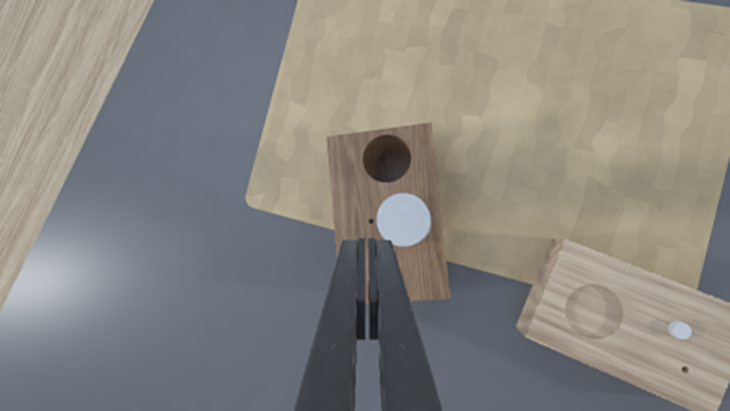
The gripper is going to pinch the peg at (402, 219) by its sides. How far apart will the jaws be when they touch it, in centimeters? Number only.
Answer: 4
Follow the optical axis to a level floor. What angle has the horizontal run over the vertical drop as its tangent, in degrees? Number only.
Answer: 11
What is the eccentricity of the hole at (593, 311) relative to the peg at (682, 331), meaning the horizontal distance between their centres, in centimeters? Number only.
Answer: 6
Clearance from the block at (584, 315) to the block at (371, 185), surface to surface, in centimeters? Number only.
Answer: 7
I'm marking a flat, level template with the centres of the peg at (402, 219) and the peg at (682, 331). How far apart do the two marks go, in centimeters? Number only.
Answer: 23
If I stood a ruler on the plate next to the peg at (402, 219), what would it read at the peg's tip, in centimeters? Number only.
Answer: 5
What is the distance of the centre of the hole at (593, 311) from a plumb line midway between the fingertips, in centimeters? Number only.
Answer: 16
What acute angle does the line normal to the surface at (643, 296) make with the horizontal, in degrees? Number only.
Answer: 90
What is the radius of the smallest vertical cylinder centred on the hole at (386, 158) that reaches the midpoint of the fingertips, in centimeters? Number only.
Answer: 7
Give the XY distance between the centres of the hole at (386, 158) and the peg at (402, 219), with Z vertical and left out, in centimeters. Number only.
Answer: 6
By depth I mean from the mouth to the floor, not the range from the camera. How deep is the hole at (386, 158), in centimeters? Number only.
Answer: 7
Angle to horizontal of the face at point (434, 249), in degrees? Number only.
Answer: 0
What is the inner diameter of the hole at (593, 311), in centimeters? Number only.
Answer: 4
